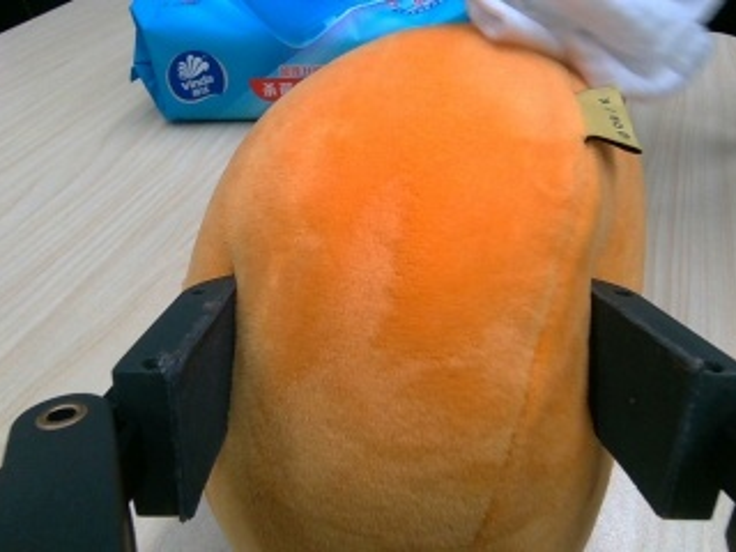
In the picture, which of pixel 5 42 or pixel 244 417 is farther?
pixel 5 42

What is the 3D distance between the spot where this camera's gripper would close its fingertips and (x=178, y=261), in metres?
0.145

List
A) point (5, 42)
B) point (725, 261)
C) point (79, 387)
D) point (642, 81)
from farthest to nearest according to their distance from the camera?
point (5, 42) > point (725, 261) > point (79, 387) > point (642, 81)

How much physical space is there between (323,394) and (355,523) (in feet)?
0.061

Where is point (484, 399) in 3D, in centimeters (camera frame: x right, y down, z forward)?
(1.6, 1.7, 7.0)

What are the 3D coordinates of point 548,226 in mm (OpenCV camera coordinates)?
(27, -7, 75)

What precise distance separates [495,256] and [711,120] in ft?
0.937

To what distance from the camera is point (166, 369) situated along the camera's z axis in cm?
6.4

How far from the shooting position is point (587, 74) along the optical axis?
0.369 ft

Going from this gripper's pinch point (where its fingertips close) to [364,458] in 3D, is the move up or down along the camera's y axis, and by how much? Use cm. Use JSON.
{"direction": "down", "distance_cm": 1.8}

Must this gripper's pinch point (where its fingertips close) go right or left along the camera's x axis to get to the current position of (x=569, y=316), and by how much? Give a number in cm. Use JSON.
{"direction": "right", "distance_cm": 2.4}

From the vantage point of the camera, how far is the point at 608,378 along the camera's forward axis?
8.1cm

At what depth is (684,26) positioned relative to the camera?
10.6cm

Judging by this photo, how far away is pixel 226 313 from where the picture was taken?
82 millimetres

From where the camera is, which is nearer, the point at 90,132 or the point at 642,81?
the point at 642,81

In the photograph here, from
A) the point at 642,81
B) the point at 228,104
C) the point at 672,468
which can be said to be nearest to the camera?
the point at 672,468

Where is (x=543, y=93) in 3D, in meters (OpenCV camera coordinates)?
(0.036, -0.037, 0.102)

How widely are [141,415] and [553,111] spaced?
3.57 inches

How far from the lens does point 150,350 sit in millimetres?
68

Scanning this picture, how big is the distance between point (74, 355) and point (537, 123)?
7.30 inches

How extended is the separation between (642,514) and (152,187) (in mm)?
257

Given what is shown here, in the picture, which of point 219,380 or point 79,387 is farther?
point 79,387

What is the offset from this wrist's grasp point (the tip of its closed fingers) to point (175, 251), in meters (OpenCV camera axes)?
(-0.096, -0.019, 0.115)

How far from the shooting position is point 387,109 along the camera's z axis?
0.268ft

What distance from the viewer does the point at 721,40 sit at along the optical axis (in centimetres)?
35.4

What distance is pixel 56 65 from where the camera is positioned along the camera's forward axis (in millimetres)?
386
